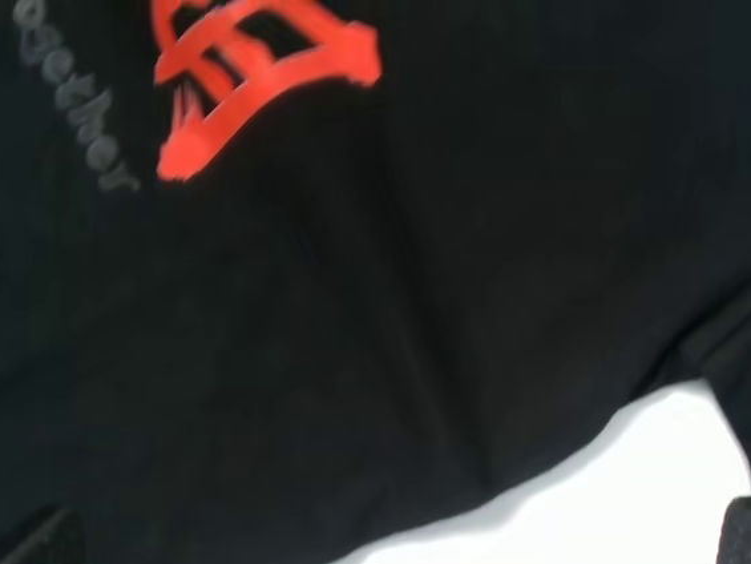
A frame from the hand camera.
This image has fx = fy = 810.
The red character at [343, 52]: nearer than 3 inches to the end effector's fingertips? Reply YES or NO.
NO
